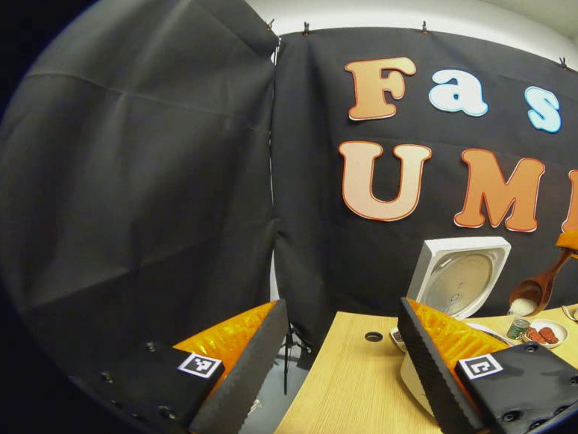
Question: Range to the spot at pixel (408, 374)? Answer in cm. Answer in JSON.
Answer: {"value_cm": 36.1}

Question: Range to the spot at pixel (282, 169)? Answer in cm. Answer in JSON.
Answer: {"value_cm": 92.7}

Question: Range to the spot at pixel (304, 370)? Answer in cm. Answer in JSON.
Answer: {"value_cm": 111.2}

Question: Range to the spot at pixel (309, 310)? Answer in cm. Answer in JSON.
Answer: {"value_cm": 102.2}

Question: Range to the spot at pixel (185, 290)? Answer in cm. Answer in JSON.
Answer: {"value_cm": 54.4}

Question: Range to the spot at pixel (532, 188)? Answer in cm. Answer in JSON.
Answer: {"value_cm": 48.0}

